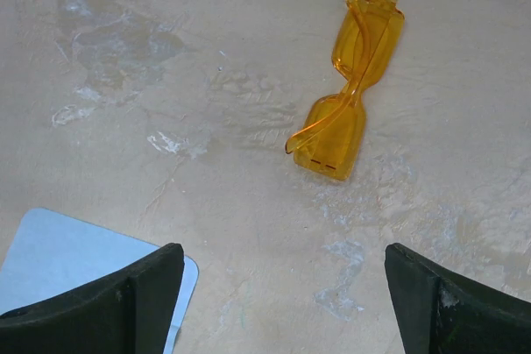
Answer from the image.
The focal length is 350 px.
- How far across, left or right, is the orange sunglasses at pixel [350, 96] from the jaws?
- right by 50 mm
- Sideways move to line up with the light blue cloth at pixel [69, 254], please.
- left by 157 mm
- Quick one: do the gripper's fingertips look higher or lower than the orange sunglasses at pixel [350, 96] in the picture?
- lower
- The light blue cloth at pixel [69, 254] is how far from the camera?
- about 249 mm
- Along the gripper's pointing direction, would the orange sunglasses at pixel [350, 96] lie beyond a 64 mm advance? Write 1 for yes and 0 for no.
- 1
